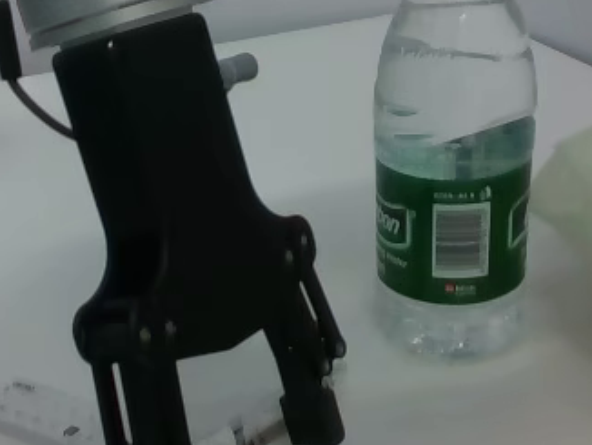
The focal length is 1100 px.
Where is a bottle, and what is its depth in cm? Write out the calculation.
Pixel: (456, 71)
Edges: (374, 122), (532, 122)
Size in pixels = 532 - 374 = 158 px
Actual size ≈ 5.7 cm
Depth = focal length * actual size / size in pixels = 1100 * 5.7 / 158 = 39.7 cm
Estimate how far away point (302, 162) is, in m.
0.631
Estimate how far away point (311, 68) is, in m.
0.779
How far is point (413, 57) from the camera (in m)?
0.393
